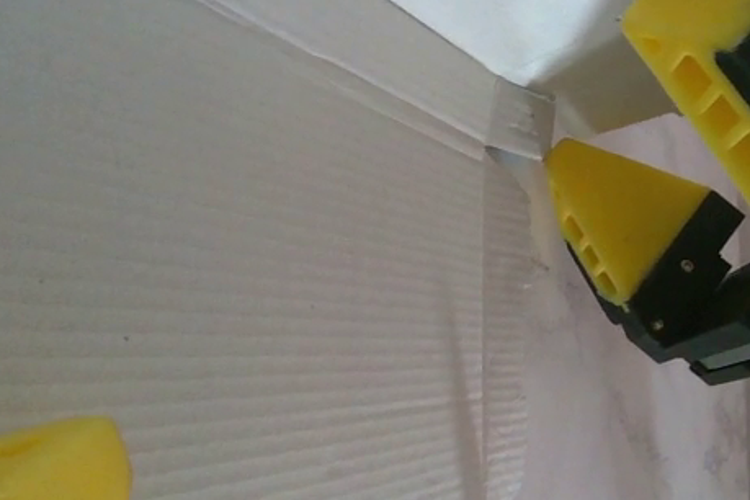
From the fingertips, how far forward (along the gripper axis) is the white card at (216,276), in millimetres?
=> 40 millimeters
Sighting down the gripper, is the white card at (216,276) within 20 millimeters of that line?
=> no
